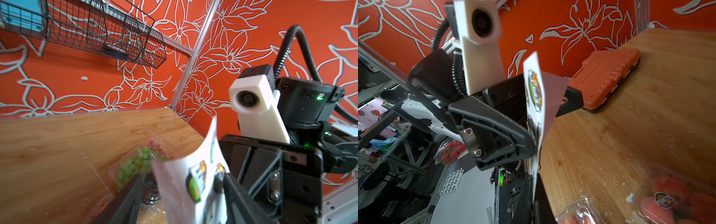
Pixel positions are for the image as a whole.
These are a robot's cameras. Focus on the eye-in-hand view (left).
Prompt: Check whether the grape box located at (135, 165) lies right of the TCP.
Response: No

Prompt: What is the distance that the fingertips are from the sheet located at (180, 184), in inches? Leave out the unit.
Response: 1

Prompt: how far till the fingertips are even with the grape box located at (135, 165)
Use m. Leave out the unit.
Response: 0.18

